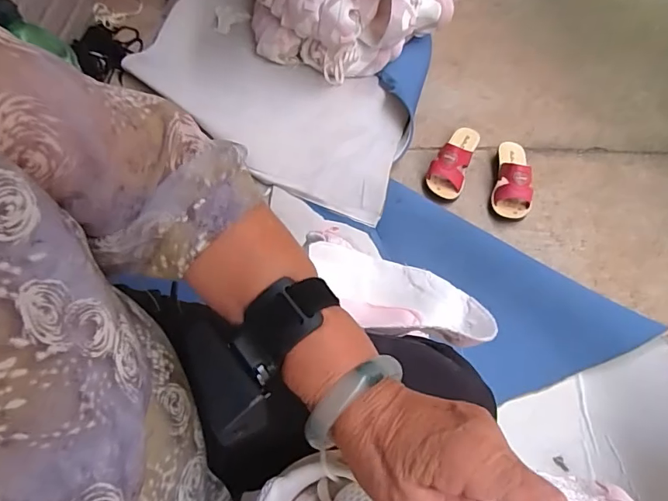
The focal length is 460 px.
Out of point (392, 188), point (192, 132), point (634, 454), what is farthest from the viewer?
point (392, 188)

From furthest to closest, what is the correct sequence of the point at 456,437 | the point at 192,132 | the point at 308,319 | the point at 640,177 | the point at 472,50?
1. the point at 472,50
2. the point at 640,177
3. the point at 192,132
4. the point at 308,319
5. the point at 456,437

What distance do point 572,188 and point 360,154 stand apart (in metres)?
0.508

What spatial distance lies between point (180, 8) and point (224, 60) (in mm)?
207

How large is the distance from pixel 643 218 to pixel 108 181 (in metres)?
1.154

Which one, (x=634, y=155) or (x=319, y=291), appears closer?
(x=319, y=291)

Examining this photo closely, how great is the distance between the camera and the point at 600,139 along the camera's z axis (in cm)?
117.5

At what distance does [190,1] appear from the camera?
1.341 metres

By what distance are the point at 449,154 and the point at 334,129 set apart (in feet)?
0.950

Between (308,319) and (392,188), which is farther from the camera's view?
(392,188)

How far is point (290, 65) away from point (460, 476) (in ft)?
4.042

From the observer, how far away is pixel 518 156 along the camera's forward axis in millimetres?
1090

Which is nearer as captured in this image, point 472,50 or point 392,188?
point 392,188

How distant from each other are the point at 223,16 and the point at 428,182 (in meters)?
0.798

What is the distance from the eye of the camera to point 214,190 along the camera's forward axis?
272 mm

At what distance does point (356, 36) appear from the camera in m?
1.153

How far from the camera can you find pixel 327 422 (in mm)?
239

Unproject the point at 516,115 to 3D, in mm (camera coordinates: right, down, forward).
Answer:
(481, -355, 1211)

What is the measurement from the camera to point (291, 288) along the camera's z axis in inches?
10.21

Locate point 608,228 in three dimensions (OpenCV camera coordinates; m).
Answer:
(0.615, -0.050, 1.029)

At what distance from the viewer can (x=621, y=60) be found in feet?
4.469

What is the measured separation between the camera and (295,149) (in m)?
1.109

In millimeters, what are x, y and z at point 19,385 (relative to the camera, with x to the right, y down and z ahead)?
(-128, 55, 185)
